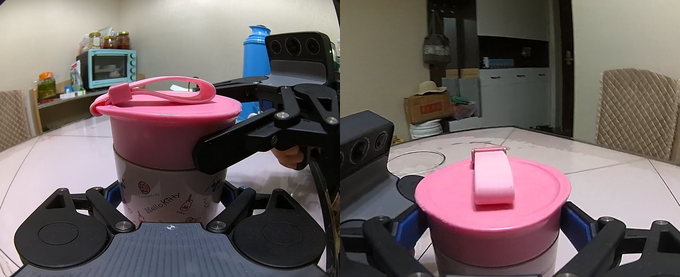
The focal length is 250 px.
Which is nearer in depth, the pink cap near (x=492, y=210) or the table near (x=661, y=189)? pink cap
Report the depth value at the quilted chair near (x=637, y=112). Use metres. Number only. 1.101
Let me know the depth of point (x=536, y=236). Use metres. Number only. 0.112
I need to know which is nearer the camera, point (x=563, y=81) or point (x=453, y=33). point (x=453, y=33)
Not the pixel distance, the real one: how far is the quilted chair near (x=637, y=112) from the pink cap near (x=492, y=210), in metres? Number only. 1.177
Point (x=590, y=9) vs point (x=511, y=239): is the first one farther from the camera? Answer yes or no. Yes
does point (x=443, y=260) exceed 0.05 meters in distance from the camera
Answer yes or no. Yes
